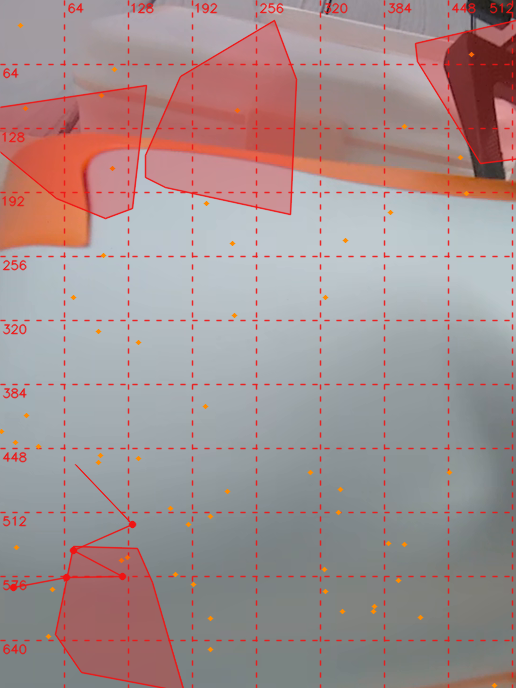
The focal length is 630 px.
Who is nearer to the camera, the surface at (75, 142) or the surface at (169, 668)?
The surface at (169, 668).
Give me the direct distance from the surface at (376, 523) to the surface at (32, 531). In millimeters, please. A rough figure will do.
36 mm.
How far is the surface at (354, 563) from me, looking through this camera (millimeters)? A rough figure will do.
71 mm.
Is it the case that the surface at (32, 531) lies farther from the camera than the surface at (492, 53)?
Nope.
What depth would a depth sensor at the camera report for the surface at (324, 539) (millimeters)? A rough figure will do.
72 mm.
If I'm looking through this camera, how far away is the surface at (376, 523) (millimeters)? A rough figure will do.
74 mm.
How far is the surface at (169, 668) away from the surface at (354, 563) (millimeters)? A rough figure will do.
22 mm.
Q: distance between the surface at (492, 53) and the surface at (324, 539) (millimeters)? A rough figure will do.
225 mm.
